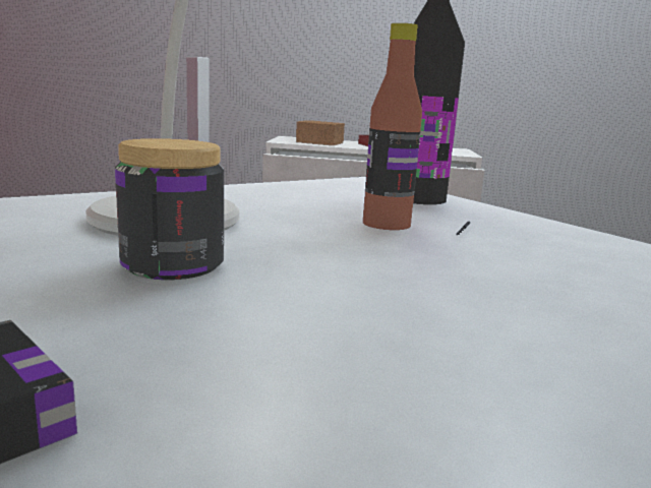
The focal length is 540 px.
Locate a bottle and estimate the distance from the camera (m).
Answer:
(394, 137), 0.613 m

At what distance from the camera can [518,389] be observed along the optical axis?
0.303 metres

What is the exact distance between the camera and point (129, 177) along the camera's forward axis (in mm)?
419

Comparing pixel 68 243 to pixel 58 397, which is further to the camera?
pixel 68 243

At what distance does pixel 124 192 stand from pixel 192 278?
0.280 ft

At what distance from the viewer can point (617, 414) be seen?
284mm

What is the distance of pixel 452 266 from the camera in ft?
1.697

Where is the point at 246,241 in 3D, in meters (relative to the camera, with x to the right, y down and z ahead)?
(-0.081, -0.003, 0.563)

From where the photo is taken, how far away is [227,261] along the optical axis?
496 millimetres

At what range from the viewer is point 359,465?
0.236m

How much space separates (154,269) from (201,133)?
2259mm

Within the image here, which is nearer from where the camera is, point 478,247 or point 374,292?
point 374,292

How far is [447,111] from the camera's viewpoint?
771 millimetres

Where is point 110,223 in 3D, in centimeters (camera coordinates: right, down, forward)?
(-21.5, -2.1, 55.2)

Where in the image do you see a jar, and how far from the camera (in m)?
(170, 207), 0.421 m

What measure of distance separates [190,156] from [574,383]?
309 millimetres

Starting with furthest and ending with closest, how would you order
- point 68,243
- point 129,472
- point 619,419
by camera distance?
point 68,243
point 619,419
point 129,472

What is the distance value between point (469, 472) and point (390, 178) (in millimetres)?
428

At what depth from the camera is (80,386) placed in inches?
11.27
